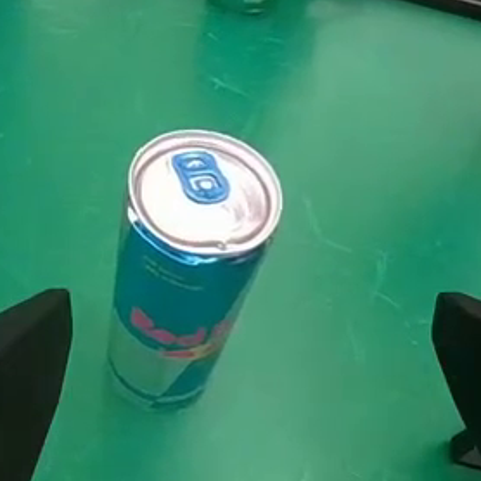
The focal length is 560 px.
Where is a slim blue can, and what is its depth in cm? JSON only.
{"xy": [194, 258], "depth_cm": 17.1}
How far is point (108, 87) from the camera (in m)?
0.409
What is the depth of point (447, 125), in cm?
45.0
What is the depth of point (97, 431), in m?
0.257
